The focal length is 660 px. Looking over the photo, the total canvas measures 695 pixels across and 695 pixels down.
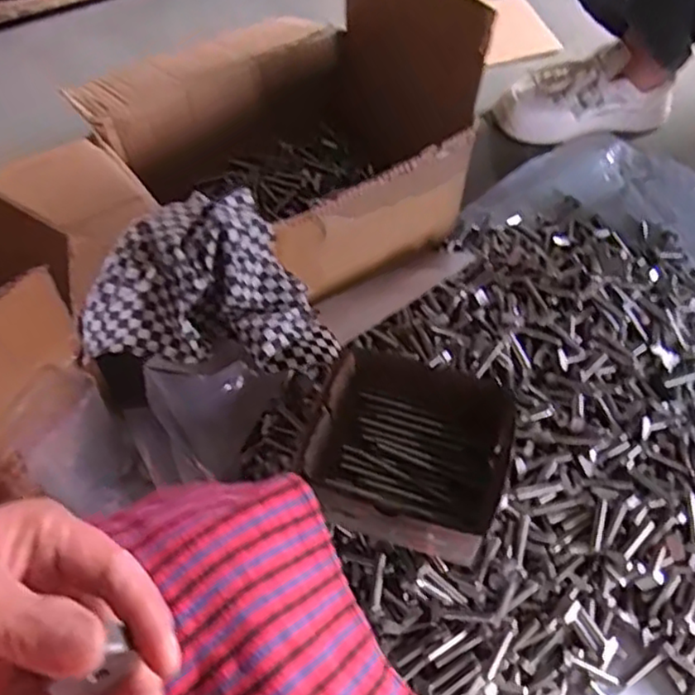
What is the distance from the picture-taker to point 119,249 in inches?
22.33

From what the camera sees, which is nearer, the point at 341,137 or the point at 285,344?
the point at 285,344

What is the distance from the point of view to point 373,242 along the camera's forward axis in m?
0.717

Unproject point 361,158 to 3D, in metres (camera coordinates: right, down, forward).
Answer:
(0.018, -0.244, 0.854)

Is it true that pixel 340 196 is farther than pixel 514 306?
No

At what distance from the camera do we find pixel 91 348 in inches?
22.68

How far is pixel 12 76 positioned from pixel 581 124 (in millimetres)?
939

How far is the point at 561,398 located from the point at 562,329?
7.2cm

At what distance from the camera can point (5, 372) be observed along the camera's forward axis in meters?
0.485

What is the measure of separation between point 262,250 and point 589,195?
1.719 ft

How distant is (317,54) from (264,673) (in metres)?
0.738

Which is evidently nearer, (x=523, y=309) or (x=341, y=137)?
(x=523, y=309)

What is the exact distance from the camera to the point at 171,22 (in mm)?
1181

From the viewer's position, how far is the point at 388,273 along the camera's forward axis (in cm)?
79.7

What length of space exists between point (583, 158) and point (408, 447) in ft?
1.895

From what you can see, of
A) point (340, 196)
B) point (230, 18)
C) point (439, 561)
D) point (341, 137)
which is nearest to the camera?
point (439, 561)

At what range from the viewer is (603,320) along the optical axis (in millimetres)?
688

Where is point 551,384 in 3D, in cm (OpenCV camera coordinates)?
(20.3, 3.7, 65.8)

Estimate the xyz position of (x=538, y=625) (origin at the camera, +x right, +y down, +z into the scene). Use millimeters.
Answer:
(166, 242, 577)

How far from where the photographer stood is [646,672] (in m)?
0.588

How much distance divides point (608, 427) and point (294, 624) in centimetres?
45.3

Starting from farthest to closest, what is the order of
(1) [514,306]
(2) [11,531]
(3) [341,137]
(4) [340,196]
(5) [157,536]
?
(3) [341,137] > (1) [514,306] > (4) [340,196] > (5) [157,536] > (2) [11,531]

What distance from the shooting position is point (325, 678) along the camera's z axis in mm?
260
